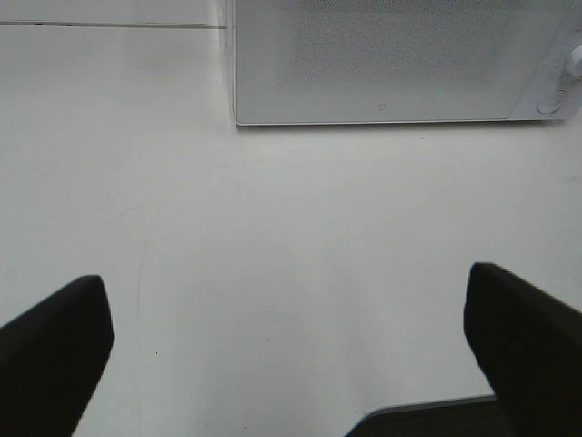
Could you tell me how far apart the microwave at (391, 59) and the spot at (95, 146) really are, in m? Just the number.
0.341
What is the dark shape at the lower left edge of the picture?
It looks like one of the gripper's black fingers.
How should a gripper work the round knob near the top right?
Grip its sides and turn gently
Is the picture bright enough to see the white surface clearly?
Yes, the surface is brightly and fairly evenly lit.
